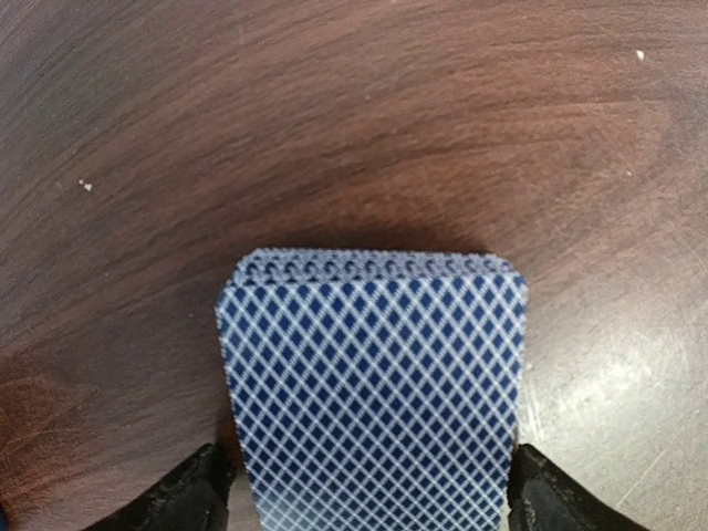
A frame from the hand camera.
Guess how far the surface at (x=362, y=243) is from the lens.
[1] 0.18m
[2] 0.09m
2
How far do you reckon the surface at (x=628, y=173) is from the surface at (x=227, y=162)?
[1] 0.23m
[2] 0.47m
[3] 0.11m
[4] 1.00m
3
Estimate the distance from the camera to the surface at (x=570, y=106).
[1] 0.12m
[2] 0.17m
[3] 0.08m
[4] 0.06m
3
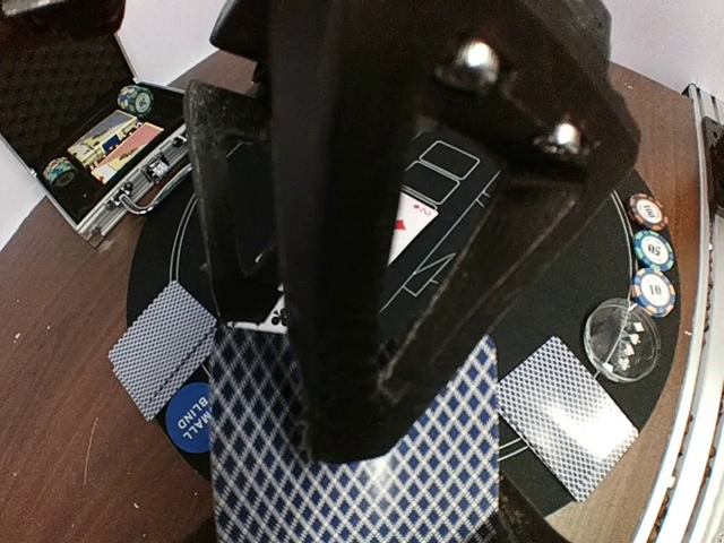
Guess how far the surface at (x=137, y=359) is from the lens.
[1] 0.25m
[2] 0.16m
1
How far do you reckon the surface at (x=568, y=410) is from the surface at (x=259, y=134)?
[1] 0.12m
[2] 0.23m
2
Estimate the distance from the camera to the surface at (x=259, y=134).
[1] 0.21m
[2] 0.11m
2
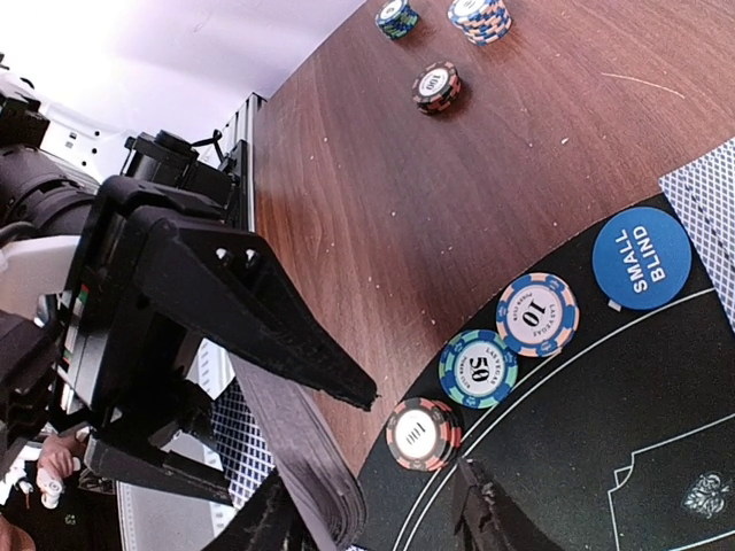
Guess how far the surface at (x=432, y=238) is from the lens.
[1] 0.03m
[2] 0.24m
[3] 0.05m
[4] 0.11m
2
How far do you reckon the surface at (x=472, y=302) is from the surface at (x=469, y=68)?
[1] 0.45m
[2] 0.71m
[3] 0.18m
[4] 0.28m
3
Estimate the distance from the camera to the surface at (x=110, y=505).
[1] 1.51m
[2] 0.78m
2
